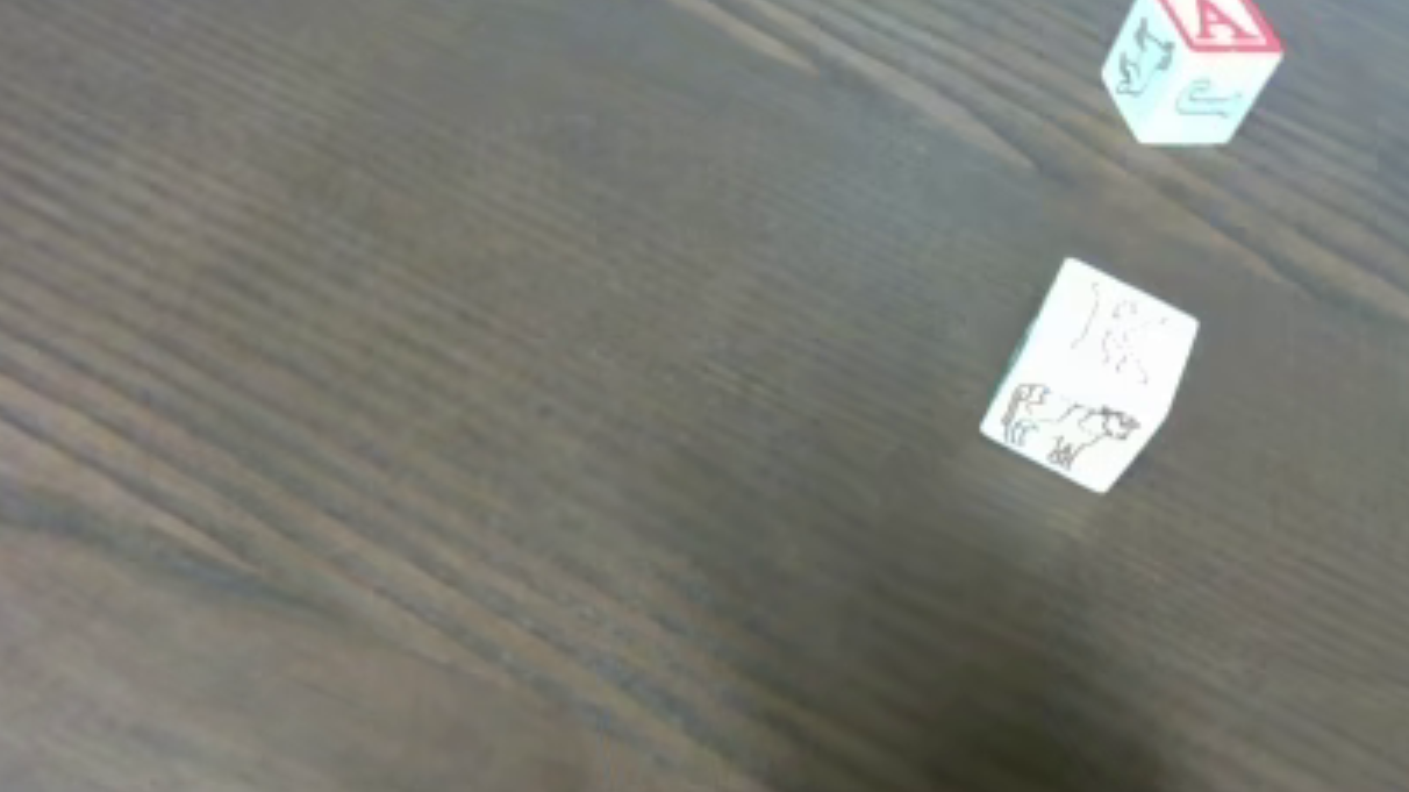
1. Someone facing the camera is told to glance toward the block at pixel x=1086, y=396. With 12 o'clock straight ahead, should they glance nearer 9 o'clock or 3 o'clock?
9 o'clock
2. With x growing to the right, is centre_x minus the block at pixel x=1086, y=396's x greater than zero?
no
